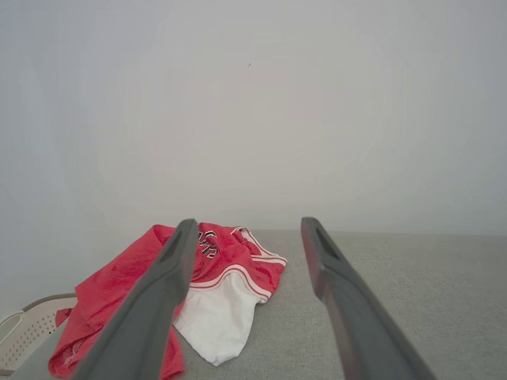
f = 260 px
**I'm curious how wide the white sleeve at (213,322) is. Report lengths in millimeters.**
approx. 84 mm

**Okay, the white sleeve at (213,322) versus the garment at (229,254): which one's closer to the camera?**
the white sleeve

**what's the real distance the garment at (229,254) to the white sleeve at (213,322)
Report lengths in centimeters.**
approx. 9.2 cm

